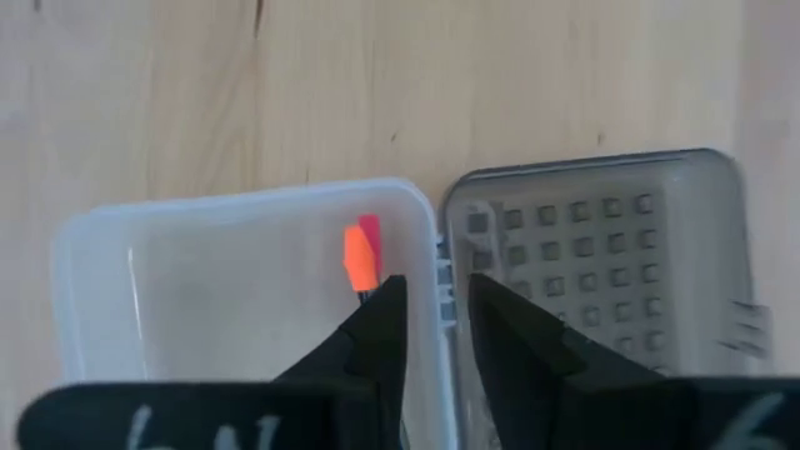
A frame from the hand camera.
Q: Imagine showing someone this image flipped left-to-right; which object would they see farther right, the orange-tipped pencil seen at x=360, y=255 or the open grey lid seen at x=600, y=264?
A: The orange-tipped pencil.
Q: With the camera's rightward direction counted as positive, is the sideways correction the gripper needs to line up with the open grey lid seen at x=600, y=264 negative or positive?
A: Positive.
